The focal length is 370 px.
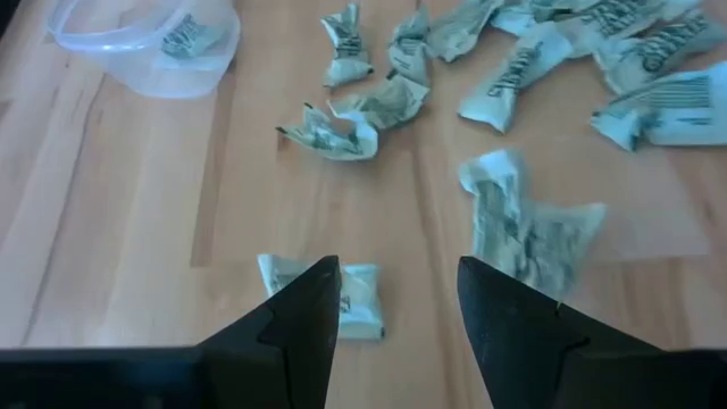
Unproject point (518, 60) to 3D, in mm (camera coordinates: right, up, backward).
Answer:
(71, 69, -171)

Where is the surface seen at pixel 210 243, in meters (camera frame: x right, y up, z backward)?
(-0.078, -0.018, -0.182)

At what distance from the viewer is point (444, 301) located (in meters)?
0.146

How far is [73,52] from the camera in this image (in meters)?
0.282

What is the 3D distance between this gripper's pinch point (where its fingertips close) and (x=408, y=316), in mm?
45

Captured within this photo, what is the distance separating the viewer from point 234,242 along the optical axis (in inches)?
7.06

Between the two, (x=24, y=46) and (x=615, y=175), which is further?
(x=24, y=46)

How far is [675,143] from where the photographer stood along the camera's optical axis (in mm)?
147

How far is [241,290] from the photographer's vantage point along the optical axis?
0.552 ft

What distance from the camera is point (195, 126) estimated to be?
0.218m

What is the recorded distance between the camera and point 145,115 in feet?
0.764

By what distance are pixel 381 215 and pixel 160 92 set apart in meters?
0.165

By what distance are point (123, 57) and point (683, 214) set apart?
26.6 cm

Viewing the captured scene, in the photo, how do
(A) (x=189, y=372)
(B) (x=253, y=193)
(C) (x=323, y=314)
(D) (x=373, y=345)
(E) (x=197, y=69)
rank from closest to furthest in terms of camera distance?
(A) (x=189, y=372), (C) (x=323, y=314), (D) (x=373, y=345), (B) (x=253, y=193), (E) (x=197, y=69)

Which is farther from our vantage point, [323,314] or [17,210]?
[17,210]

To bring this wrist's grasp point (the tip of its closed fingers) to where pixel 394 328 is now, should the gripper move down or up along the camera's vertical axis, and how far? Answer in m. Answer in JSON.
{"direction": "down", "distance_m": 0.029}

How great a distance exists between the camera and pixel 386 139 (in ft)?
0.601

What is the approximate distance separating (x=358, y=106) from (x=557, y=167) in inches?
3.61

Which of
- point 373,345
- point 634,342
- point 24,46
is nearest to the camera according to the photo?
point 634,342

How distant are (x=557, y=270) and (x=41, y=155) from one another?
31.0 cm

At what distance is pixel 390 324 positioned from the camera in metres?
0.147

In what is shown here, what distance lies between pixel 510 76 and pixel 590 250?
85mm

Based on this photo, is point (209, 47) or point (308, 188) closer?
point (308, 188)

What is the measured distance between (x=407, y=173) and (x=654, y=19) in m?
0.132

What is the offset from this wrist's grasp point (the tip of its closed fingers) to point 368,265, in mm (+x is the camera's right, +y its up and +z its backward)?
(-9, -5, -46)

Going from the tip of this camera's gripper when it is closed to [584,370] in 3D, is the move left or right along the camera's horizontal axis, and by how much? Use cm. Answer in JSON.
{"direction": "right", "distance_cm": 2.2}

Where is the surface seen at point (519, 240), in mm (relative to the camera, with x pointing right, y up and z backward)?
(59, -12, -141)
